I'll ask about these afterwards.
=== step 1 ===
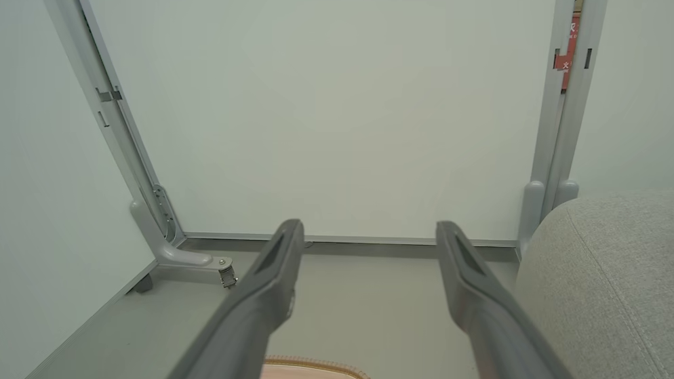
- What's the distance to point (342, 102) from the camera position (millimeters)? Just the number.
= 729
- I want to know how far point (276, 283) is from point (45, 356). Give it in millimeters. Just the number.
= 830
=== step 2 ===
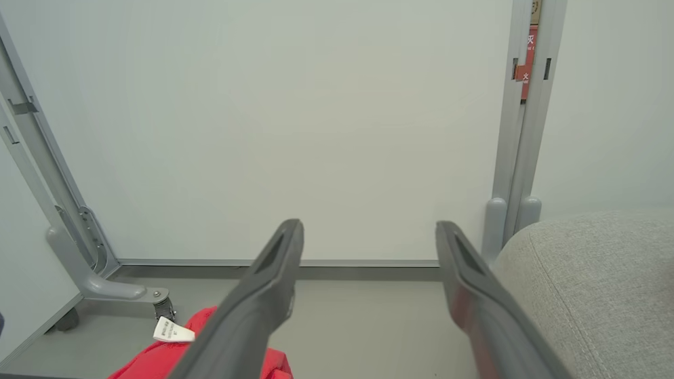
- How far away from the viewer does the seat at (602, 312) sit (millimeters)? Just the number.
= 256
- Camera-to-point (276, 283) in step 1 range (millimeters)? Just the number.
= 85
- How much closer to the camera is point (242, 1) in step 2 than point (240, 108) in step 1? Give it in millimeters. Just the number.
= 201
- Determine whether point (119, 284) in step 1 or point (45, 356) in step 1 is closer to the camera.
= point (45, 356) in step 1
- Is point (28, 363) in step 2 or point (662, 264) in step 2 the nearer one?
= point (662, 264) in step 2
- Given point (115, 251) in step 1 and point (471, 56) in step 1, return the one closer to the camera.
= point (471, 56) in step 1
